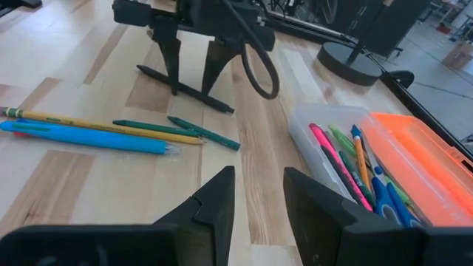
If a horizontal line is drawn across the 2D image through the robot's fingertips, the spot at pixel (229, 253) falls below it.
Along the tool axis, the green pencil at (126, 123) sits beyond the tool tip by 5.5 inches.
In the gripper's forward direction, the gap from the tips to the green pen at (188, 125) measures 6.4 inches.
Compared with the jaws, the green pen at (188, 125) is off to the left.
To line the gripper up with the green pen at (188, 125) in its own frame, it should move 2.6 inches left and 1.2 inches down.
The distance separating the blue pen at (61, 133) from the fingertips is 7.6 inches.
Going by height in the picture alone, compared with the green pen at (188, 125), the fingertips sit lower.
